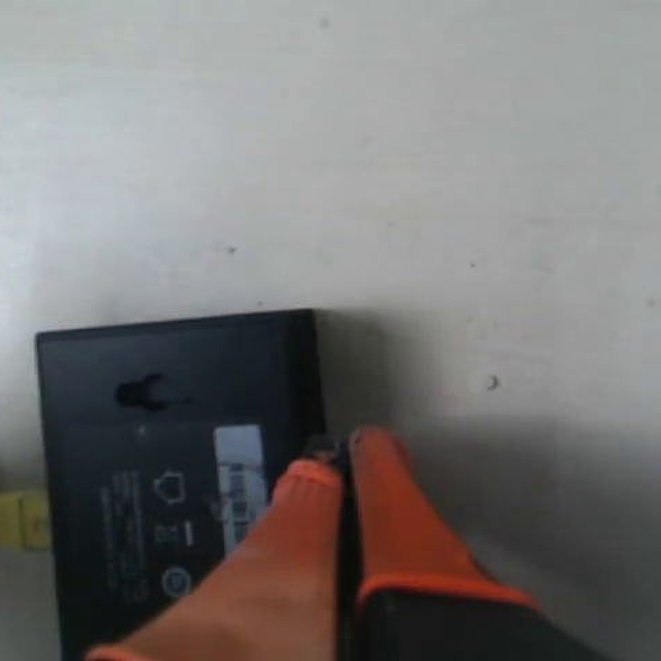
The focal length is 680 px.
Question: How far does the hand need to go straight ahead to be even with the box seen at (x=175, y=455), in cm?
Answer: 0.6 cm.

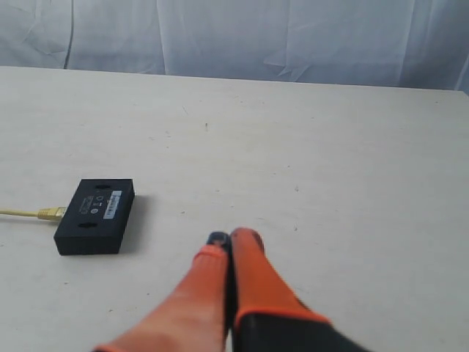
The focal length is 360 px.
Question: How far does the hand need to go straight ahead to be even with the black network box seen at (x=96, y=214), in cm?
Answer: 19.7 cm.

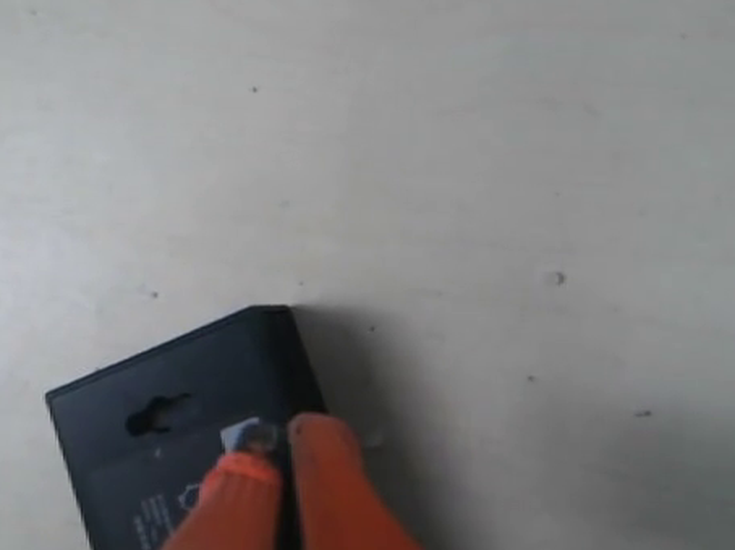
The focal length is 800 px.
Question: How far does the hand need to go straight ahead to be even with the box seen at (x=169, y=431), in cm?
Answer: 3.9 cm.

